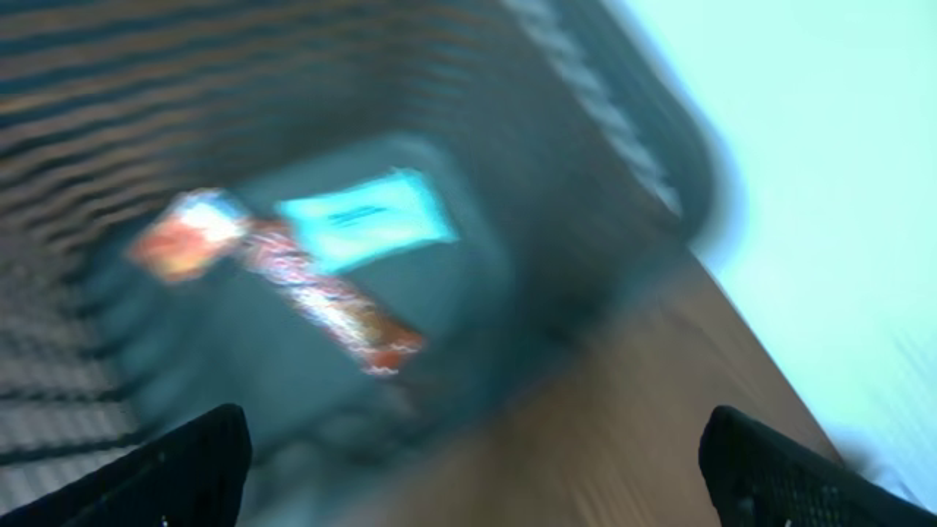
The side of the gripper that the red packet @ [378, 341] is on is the left.
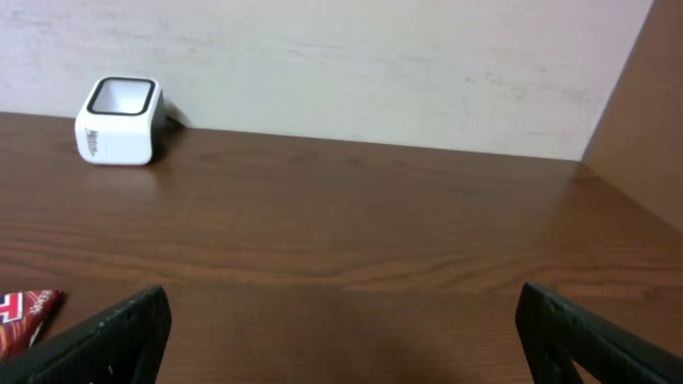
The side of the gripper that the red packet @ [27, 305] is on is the left.
